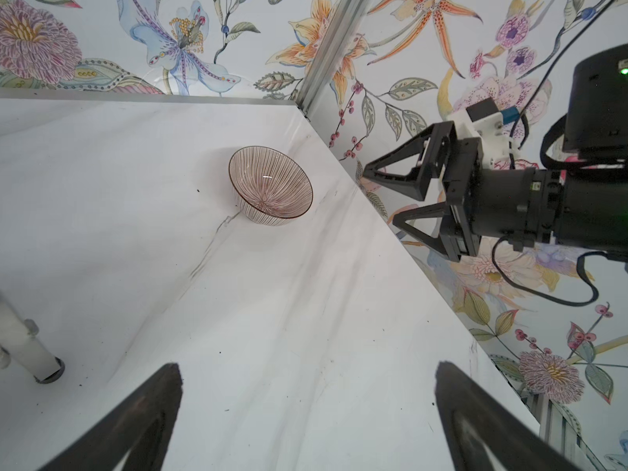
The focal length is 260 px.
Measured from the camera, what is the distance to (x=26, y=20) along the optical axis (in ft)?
0.957

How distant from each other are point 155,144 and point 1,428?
29.7 centimetres

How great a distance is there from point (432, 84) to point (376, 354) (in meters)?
0.432

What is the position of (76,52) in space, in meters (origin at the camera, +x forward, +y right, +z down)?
(0.339, -0.316, -0.227)

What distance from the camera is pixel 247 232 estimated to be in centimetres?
35.3

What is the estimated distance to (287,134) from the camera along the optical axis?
1.699 feet

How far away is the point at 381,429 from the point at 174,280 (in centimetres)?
27.6

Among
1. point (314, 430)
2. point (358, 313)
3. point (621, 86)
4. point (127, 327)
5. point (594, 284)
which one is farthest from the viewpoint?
point (594, 284)

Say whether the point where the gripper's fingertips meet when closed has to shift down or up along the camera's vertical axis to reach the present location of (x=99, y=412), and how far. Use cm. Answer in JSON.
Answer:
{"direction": "down", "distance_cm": 7.8}

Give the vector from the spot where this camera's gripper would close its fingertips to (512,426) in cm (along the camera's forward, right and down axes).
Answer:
(-2.9, 5.1, -0.5)

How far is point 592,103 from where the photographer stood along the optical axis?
17.9cm

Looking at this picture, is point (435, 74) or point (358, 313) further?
point (435, 74)

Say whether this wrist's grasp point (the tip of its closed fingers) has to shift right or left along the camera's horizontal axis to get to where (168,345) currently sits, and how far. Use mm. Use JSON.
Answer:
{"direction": "left", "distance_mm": 133}

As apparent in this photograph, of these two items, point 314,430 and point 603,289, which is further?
point 603,289

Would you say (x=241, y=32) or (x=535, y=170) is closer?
(x=535, y=170)

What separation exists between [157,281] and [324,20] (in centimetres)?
54.2

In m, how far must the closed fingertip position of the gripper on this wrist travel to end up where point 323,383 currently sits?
0.229

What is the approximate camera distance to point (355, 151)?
0.609 metres

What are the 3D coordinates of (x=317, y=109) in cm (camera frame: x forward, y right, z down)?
(64.7, 0.9, -29.2)

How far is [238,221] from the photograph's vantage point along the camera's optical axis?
0.355 meters

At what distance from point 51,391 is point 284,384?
0.187 meters

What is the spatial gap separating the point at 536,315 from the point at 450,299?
134 mm

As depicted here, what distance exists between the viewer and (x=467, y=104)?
44.1 cm

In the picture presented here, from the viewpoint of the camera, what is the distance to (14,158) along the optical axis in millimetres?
261

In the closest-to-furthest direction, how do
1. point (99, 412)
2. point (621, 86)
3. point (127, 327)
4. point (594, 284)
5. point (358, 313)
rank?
point (621, 86), point (99, 412), point (127, 327), point (358, 313), point (594, 284)

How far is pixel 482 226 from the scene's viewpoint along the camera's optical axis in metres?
0.233

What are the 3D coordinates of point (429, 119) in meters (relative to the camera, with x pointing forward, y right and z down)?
(0.486, 0.212, -0.199)
